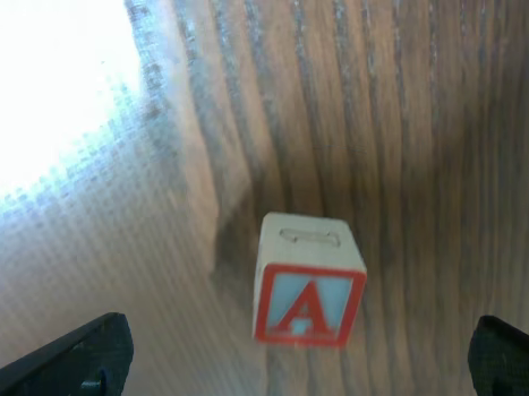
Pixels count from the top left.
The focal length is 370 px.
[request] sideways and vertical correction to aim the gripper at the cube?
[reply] Go 0.5 centimetres to the right and 0.8 centimetres up.
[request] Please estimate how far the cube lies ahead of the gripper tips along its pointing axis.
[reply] The cube: 1.4 centimetres.
